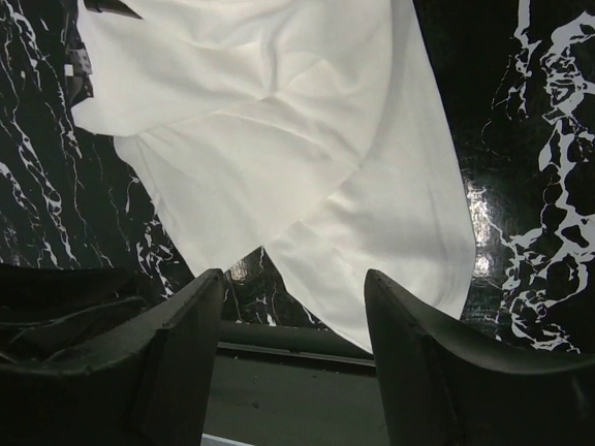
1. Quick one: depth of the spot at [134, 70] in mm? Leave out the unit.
261
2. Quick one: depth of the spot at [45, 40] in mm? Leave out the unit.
353
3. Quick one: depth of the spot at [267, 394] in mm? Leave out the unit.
411
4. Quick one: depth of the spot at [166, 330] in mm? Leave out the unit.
90
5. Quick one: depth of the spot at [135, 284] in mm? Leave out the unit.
428
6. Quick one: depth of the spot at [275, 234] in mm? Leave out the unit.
314
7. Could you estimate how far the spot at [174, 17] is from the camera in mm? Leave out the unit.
251
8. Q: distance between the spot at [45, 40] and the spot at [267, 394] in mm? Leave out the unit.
391
